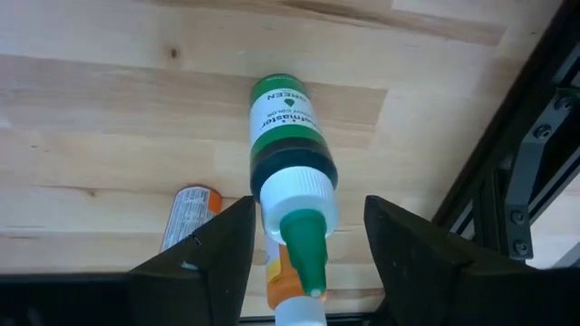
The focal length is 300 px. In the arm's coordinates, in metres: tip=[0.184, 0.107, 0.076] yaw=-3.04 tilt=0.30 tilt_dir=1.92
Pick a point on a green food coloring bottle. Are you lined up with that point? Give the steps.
Green food coloring bottle: at (289, 155)
Where the gripper would land: (317, 212)
Error right in the picture ≈ -0.009 m
Error up in the picture ≈ 0.019 m
Picture right, in the arm's axes = (cos(yaw), sin(yaw)) = (cos(-3.04), sin(-3.04)) = (-0.995, -0.101)
Picture up, in the arm's axes = (-sin(yaw), cos(yaw)) = (0.101, -0.995)
Move = error right × picture right + error up × picture up = -0.009 × (-0.995, -0.101) + 0.019 × (0.101, -0.995) = (0.011, -0.018) m
Goal = tip + move = (0.184, 0.107) + (0.011, -0.018) = (0.195, 0.089) m
Distance to move = √(0.011² + (-0.018)²) = 0.021 m
Lined up (within 0.02 m)? 0.021 ≥ 0.02, so no
